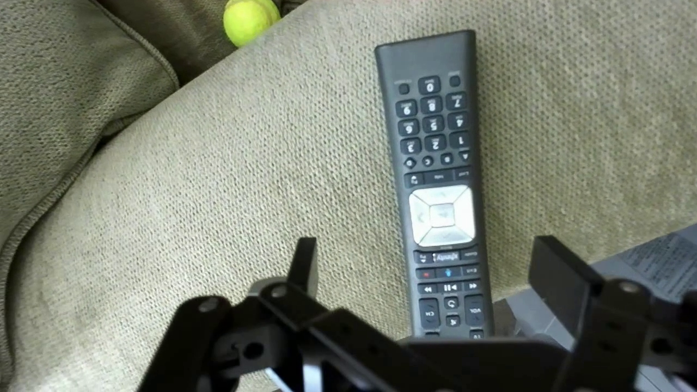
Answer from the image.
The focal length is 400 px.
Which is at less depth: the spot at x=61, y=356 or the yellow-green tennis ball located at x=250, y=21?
the spot at x=61, y=356
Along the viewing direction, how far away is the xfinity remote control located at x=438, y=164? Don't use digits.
two hundred eight millimetres
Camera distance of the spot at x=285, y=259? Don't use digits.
two hundred fifty-eight millimetres
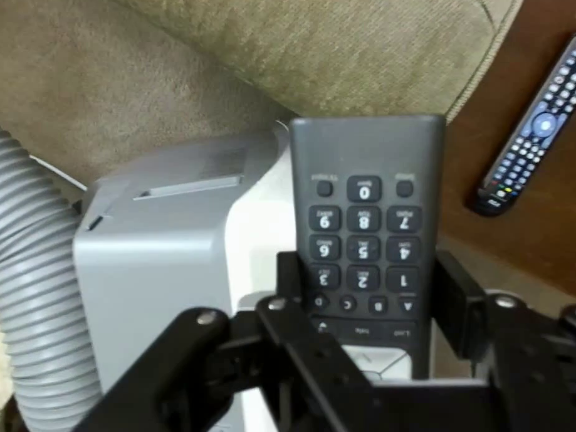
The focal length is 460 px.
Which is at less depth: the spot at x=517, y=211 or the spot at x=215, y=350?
the spot at x=215, y=350
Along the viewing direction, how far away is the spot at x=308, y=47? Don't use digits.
three hundred ninety-one millimetres
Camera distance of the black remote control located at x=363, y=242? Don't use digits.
one hundred fifty-two millimetres
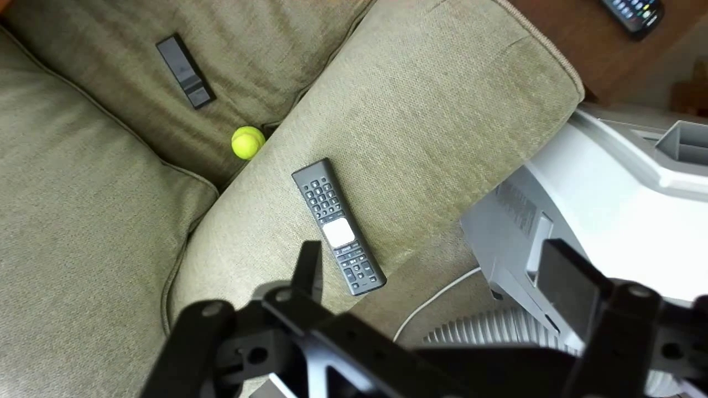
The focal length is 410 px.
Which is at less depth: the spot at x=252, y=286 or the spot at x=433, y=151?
the spot at x=433, y=151
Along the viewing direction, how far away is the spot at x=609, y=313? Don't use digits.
ninety-nine millimetres
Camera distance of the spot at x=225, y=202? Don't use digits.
six hundred thirty-seven millimetres
